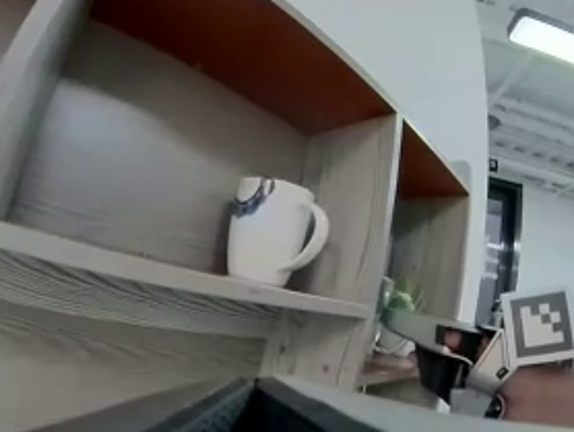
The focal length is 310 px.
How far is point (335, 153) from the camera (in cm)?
35.5
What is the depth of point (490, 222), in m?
2.966
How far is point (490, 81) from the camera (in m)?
1.976
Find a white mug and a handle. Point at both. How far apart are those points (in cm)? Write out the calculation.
White mug: at (271, 213), depth ≈ 27.4 cm
Handle: at (312, 251), depth ≈ 26.5 cm
Difference in the image plane ≈ 4.8 cm
Depth difference = 27.4 − 26.5 = 0.9 cm
Distance = √(difference in the image plane² + depth difference²) = √(4.8² + 0.9²) = 4.9 cm
